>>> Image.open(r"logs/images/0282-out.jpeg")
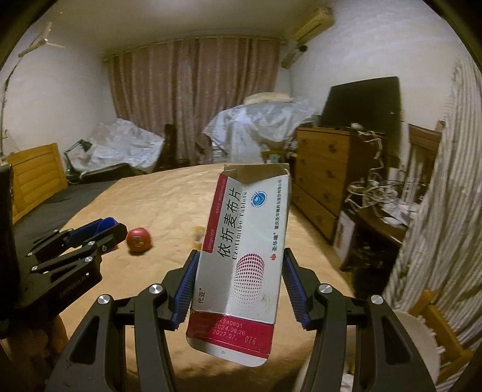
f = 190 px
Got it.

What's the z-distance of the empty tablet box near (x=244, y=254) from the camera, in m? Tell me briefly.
That's 0.117 meters.
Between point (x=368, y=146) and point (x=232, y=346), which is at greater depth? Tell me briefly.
The more distant is point (x=368, y=146).
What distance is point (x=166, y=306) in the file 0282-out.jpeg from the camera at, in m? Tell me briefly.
Estimated at 0.069 meters.
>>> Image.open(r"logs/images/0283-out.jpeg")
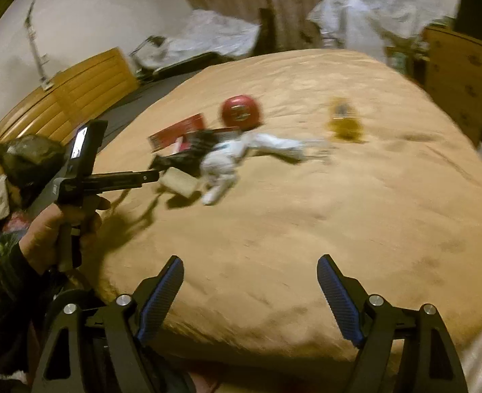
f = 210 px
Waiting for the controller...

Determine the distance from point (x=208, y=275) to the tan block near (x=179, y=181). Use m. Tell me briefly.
Straight line: 0.140 meters.
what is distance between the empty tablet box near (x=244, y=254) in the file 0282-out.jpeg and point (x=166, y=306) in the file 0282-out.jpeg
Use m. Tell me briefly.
About 0.062 meters.
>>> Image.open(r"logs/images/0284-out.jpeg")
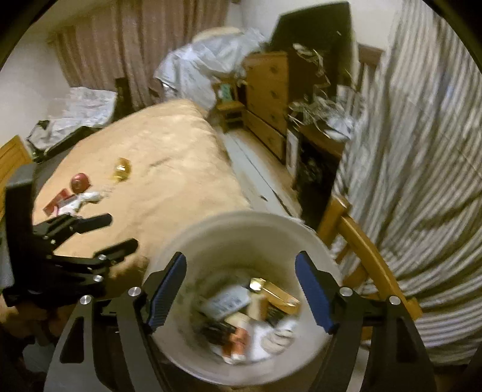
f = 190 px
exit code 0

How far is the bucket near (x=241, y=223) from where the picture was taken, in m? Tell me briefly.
Around 0.286 meters.
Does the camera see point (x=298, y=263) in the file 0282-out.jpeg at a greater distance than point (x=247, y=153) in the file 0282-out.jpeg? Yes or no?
No
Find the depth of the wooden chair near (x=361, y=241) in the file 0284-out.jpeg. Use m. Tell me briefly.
Maybe 0.243 meters.
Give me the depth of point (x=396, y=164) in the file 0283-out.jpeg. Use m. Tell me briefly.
About 0.226 meters from the camera.
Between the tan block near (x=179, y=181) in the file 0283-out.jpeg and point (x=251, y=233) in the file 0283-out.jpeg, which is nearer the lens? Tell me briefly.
Point (x=251, y=233) in the file 0283-out.jpeg is closer to the camera.
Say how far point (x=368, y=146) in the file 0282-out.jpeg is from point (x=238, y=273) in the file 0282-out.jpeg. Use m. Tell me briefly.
About 1.193 meters, straight-line.
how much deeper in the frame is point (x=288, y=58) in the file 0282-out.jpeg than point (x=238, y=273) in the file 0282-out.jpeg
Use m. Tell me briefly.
Point (x=288, y=58) in the file 0282-out.jpeg is 1.946 meters farther back.
